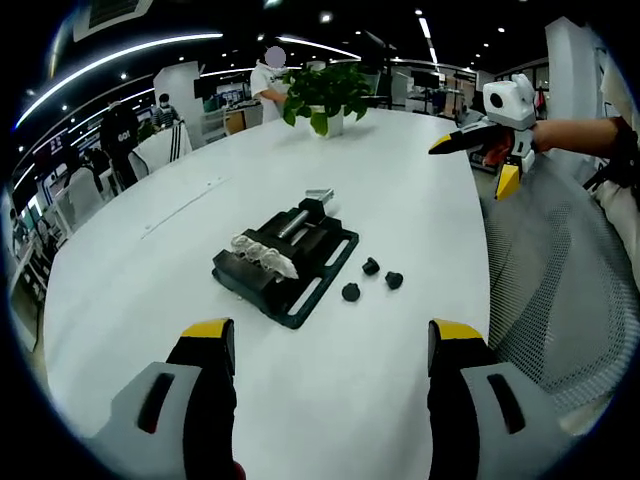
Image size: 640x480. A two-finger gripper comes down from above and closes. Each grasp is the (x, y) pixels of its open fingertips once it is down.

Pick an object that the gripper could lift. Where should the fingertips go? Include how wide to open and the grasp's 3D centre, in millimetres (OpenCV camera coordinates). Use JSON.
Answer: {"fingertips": [[365, 258], [374, 280]], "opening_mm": 35, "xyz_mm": [48, 42, 233]}

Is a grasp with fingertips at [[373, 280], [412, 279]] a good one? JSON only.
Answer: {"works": true}

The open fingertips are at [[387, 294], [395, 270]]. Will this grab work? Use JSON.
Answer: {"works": true}

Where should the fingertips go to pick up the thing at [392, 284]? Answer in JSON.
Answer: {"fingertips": [[380, 292], [401, 270]]}

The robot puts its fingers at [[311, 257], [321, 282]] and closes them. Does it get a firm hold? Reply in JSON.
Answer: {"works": false, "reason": "misses"}

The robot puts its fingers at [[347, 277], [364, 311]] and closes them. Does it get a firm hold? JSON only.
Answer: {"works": true}

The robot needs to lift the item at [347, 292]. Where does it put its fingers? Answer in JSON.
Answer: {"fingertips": [[331, 294], [370, 295]]}

